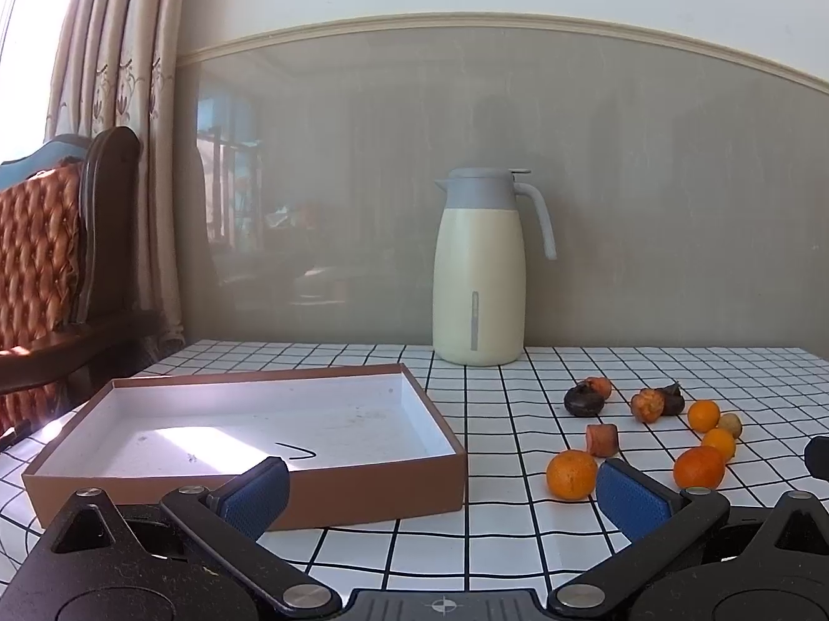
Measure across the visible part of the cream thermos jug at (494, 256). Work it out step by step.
Real size ≈ 27.0 cm
Edges: (492, 364), (497, 168)
Size in the image = √((497 - 492)² + (364 - 168)²) = 196 px
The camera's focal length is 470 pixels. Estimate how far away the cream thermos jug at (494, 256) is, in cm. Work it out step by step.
Depth = focal length · real size / size in the image = 470 · 27.0 / 196 = 64.7 cm
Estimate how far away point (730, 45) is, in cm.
62.5
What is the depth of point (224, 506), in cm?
9.3
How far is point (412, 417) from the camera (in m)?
0.458
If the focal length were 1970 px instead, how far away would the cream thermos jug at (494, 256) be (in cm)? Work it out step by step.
Depth = focal length · real size / size in the image = 1970 · 27.0 / 196 = 271.4 cm
